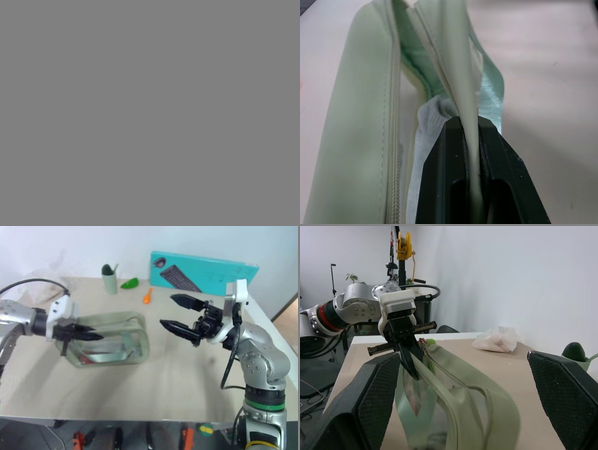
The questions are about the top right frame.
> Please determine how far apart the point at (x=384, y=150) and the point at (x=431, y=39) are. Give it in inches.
2.2
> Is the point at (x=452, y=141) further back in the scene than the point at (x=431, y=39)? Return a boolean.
false
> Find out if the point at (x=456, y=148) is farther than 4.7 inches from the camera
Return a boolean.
false
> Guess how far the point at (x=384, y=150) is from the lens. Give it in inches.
3.2
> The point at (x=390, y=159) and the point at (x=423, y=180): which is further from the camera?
point at (x=390, y=159)
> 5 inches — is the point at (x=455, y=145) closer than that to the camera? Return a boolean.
true
